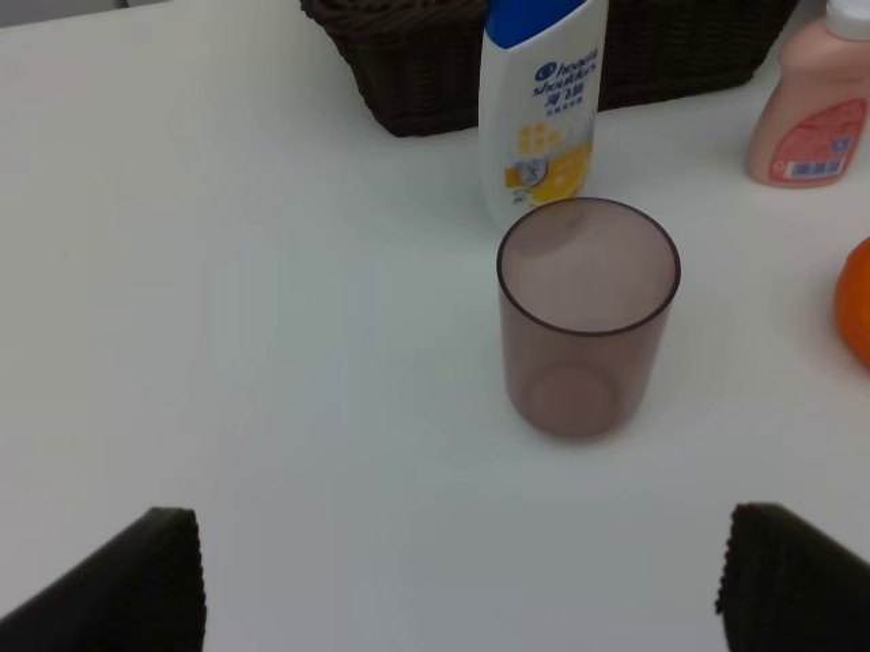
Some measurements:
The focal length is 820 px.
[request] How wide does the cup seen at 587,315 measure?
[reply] 0.067 metres
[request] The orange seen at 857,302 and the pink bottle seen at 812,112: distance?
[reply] 0.110 metres
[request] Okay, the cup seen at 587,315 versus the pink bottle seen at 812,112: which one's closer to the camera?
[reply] the cup
